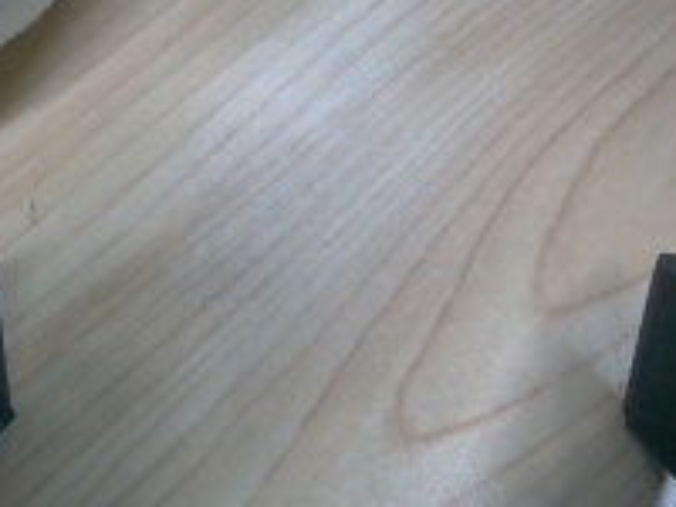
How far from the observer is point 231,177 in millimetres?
114

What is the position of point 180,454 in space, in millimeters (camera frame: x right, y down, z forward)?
(-21, 26, 94)

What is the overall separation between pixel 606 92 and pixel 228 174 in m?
0.07

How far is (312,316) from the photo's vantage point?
0.345ft

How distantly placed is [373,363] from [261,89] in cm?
5.0

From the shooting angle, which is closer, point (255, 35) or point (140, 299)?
point (140, 299)

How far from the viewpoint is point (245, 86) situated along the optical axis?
0.402 feet

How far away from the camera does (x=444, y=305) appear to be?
10.8 centimetres

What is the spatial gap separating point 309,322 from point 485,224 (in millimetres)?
32

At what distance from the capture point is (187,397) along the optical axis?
98 mm

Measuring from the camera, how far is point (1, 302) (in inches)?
3.96

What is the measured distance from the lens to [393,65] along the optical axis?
12.8 centimetres

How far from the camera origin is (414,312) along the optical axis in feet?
0.35

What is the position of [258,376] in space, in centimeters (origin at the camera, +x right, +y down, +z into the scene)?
(-1.1, 1.7, 10.0)

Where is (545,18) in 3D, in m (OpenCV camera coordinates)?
(0.037, -0.042, 0.136)

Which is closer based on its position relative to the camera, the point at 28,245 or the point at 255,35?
the point at 28,245

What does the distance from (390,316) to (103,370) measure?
0.04 m

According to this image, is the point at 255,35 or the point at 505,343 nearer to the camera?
the point at 505,343

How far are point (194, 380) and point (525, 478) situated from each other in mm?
45

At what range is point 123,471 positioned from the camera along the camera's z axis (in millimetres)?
92
